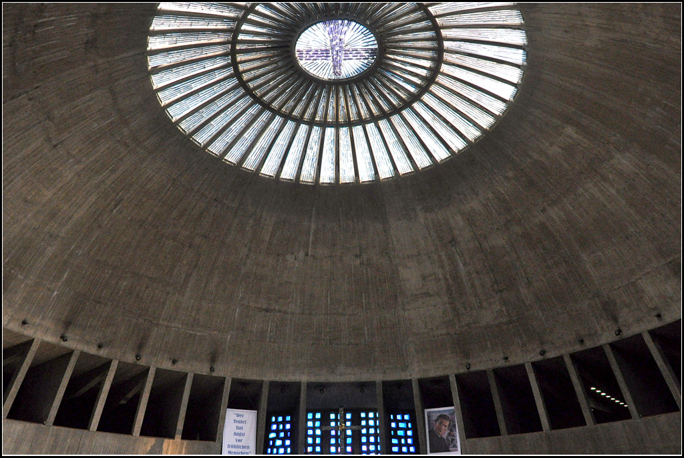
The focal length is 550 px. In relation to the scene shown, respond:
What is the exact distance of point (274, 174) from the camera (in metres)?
21.4

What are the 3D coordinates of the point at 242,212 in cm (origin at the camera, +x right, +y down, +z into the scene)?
(-384, -62, 2139)

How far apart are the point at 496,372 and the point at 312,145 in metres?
11.4

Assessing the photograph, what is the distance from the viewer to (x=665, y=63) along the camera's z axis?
15.4 meters

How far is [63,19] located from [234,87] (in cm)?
594

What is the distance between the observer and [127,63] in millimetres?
16625

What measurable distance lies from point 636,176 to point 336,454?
592 inches

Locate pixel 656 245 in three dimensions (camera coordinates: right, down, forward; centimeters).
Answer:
(1043, 55, 1836)

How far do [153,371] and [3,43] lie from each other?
40.6 ft

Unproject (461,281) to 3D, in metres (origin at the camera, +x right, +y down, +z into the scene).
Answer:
(4.76, 2.09, 21.94)

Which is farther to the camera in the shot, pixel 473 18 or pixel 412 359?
pixel 412 359

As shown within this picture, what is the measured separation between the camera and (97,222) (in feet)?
63.1

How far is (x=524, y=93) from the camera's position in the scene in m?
18.0

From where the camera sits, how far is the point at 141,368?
21.4m

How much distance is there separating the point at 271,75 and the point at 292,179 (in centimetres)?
421

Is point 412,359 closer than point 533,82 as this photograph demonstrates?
No

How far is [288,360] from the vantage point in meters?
22.9

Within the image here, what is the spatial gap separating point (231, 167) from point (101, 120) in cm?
484

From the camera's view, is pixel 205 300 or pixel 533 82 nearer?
pixel 533 82

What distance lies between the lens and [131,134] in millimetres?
18297

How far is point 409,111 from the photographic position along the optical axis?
66.8 feet
